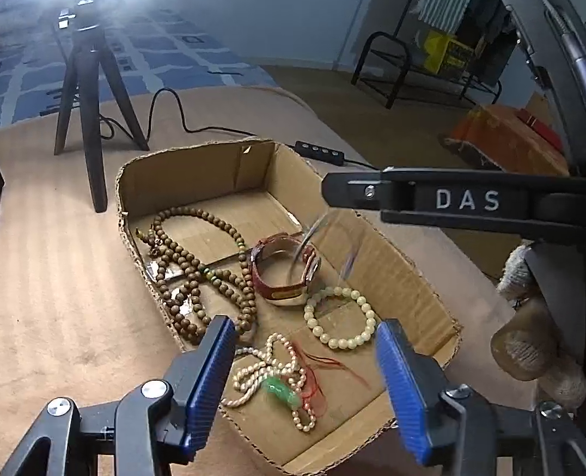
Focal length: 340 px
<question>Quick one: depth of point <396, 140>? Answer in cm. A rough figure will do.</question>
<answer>140</answer>
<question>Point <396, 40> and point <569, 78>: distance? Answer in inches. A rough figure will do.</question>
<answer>70</answer>
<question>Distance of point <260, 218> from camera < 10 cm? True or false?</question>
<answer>False</answer>
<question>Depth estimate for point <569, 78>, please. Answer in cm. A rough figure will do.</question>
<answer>8</answer>
